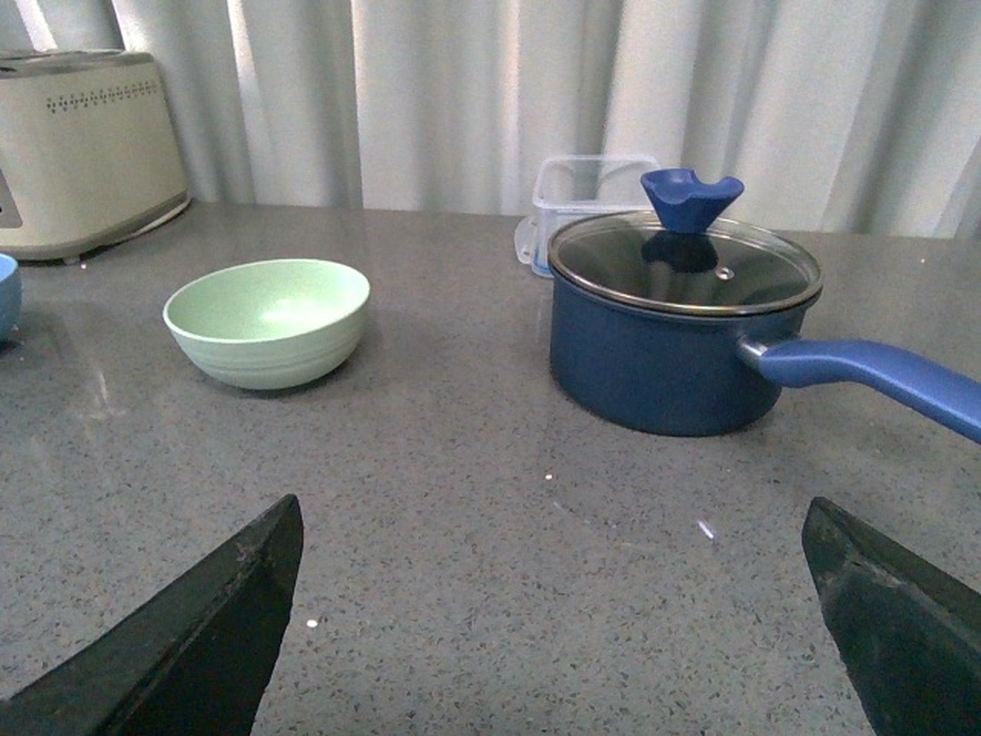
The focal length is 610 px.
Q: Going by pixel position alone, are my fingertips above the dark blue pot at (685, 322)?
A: No.
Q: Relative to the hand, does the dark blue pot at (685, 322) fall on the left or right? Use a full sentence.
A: With respect to the fingers, the dark blue pot at (685, 322) is located on the right.
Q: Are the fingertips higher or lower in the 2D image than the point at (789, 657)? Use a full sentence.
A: In the 2D image, the fingertips appear higher than the point at (789, 657).
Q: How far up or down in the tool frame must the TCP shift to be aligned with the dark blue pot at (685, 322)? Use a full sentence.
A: For the arm to point straight at the dark blue pot at (685, 322), its up/down shift in the gripper frame is 7.2 centimetres down.
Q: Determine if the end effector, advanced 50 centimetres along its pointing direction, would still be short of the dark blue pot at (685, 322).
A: No.
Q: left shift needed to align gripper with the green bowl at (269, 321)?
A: Yes.
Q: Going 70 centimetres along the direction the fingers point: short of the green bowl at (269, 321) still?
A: No.
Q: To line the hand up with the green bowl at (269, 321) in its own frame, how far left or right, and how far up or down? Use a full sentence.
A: To center the green bowl at (269, 321) on the tool axis, the gripper moves 18.3 centimetres left and 13.2 centimetres down.
